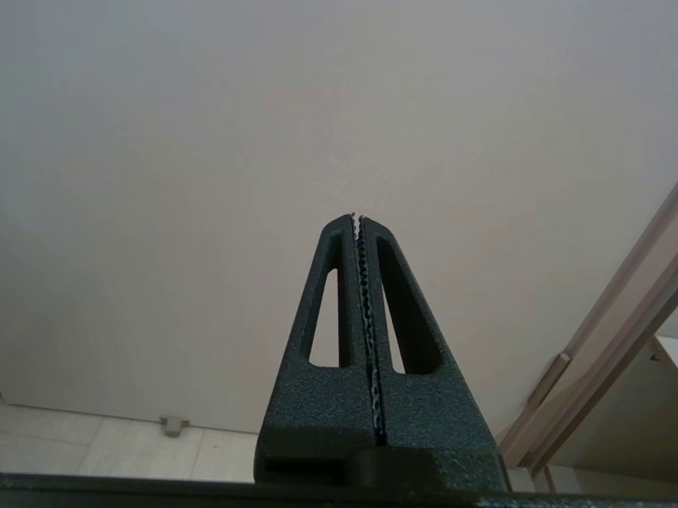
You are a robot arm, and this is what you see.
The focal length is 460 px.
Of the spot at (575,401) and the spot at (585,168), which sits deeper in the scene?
The spot at (575,401)

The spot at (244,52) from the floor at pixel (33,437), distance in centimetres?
78.3 cm

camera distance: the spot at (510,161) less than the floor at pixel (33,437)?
Yes

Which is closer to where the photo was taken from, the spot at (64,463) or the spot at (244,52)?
The spot at (244,52)

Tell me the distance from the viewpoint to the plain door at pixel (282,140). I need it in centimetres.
50.4 cm

